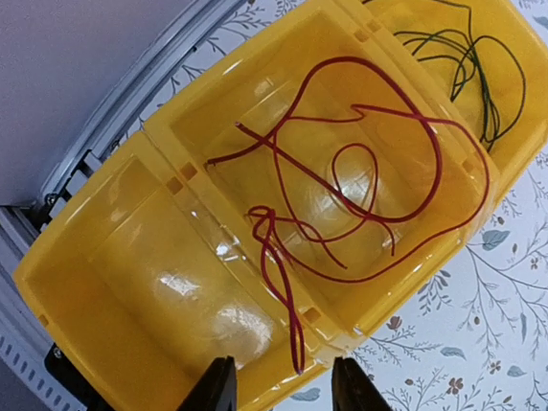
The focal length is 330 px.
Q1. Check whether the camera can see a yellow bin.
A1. Yes.

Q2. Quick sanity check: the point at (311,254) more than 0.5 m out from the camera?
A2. No.

